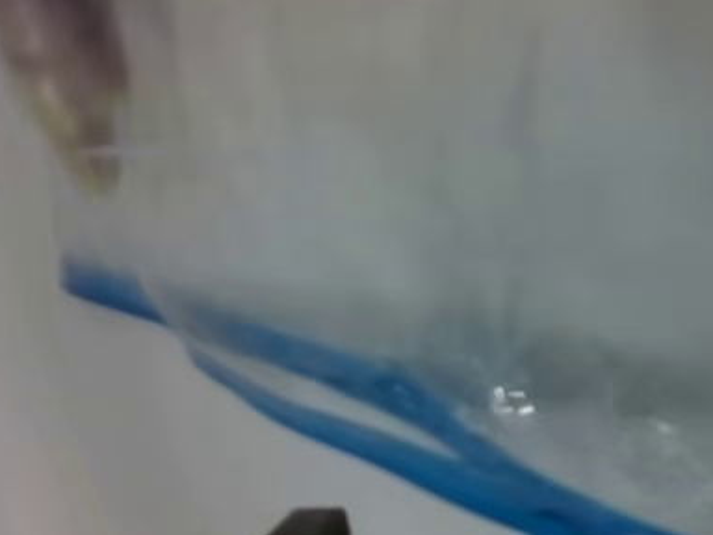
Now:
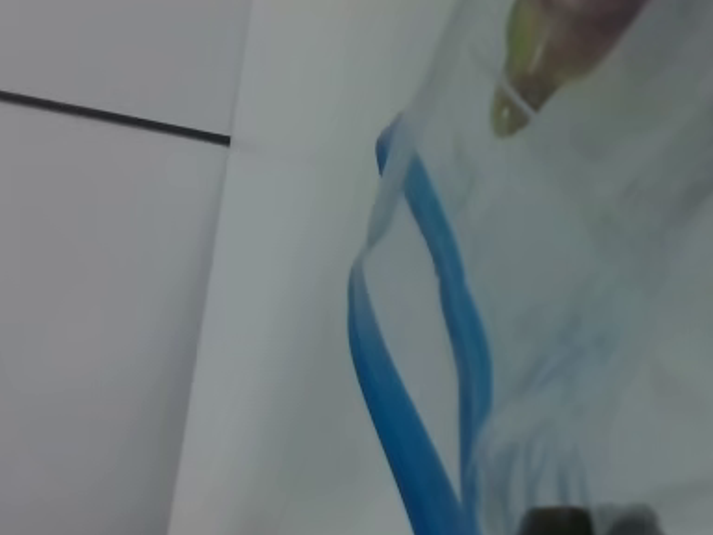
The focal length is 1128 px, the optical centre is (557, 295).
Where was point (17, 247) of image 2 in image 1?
out of view
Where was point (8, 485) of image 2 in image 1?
out of view
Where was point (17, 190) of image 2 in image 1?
out of view
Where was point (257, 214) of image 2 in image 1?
out of view
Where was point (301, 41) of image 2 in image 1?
out of view
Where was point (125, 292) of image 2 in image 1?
out of view
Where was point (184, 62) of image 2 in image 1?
out of view
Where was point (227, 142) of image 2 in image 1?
out of view
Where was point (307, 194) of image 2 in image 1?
out of view
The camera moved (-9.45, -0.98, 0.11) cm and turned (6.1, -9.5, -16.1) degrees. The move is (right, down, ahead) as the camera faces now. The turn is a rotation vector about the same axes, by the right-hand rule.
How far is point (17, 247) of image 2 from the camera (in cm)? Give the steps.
Match in image 1: out of view, so can't triangulate
Estimated depth ≈ 72.3 cm
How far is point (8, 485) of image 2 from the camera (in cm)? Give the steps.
Match in image 1: out of view, so can't triangulate
Estimated depth ≈ 74.8 cm
